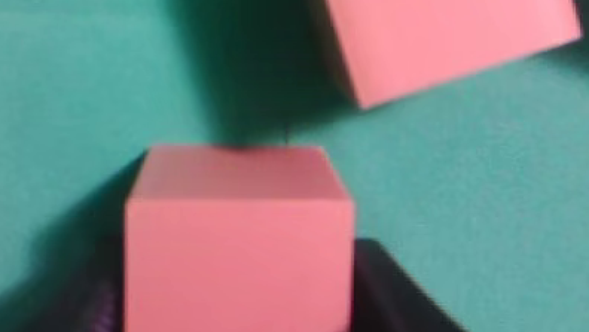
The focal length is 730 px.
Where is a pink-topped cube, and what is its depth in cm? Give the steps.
Location: (240, 235)
Edge pixels: (125, 281), (349, 283)
Size in pixels = sqrt((349 - 125)**2 + (283 - 281)**2) = 224 px
True size ~ 3.0 cm
Depth = focal length * true size / size in pixels = 730 * 3.0 / 224 = 9.8 cm
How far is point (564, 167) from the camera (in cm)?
13.0
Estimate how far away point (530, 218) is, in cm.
13.1
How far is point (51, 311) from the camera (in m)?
0.090
